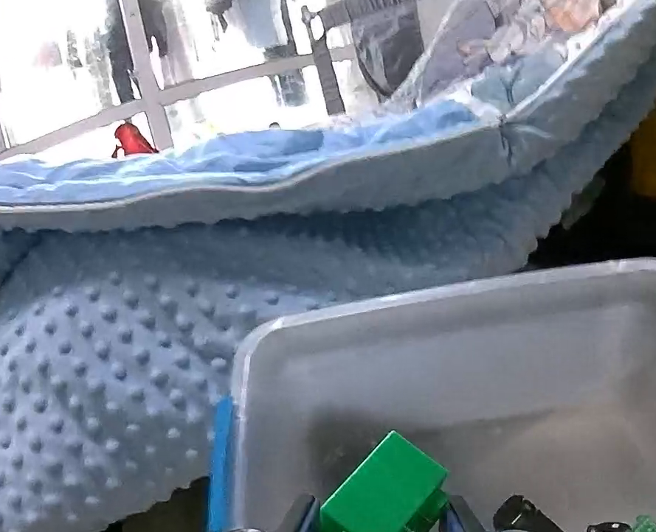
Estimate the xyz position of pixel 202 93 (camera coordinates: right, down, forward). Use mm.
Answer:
(-602, -847, 2514)

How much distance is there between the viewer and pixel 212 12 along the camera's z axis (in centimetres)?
256.5

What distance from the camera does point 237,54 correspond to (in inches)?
107.12

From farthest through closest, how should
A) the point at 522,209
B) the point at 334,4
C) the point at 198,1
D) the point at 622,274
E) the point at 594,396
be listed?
the point at 198,1 → the point at 334,4 → the point at 522,209 → the point at 594,396 → the point at 622,274

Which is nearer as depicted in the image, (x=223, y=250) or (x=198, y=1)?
(x=223, y=250)

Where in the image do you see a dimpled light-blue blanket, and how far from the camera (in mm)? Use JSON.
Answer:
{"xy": [98, 371], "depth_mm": 330}

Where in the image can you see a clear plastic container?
(453, 319)

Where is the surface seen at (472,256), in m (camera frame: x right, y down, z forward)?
(0.108, -0.009, 0.408)

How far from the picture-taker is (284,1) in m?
2.682

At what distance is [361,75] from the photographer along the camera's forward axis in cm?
135.1

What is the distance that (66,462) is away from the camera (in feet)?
0.997

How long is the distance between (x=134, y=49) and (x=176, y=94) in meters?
0.325

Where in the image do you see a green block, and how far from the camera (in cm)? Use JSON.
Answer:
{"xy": [383, 503], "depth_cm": 12.4}

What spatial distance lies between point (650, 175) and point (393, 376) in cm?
33.1

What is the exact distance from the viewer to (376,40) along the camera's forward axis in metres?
1.180

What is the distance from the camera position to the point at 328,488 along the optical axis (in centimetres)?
37.1

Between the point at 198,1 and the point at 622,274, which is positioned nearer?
the point at 622,274

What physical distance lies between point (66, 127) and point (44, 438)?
2.408m

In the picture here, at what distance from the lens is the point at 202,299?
0.357 meters

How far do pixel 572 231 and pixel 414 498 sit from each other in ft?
1.485
